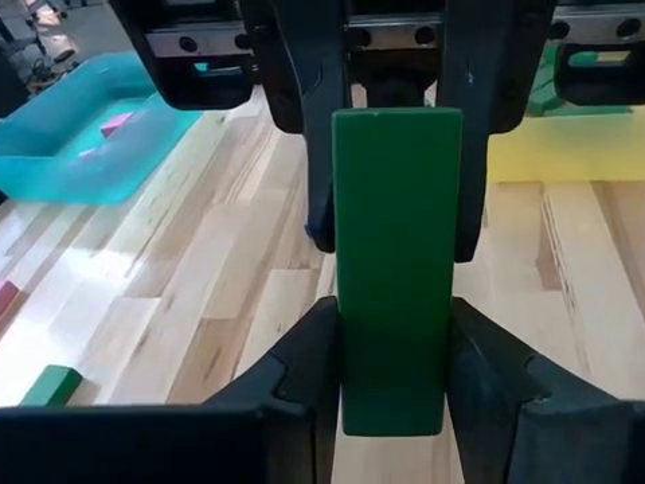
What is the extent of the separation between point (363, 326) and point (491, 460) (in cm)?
3.6

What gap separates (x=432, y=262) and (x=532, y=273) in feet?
0.830

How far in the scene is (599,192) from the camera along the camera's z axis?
34.5 centimetres

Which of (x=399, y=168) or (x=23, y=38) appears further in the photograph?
(x=23, y=38)

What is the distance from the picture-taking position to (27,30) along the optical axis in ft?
12.690

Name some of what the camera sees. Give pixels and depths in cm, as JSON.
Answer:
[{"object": "block", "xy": [395, 269], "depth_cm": 9.0}]

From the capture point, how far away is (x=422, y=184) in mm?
84

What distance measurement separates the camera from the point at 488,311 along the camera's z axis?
29.1 cm

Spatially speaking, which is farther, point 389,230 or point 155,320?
point 155,320

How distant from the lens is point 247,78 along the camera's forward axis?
0.573 ft

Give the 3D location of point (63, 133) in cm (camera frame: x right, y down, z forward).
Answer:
(-34.6, -14.5, 60.3)

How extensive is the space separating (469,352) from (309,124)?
0.066 meters

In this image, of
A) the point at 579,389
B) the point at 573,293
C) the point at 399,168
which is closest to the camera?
the point at 579,389

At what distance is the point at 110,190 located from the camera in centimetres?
47.0

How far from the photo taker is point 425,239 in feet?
0.287

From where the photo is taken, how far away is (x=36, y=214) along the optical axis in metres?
0.499

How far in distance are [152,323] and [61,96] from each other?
16.57 inches

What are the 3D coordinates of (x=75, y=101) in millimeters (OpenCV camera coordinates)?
(-339, -194, 620)
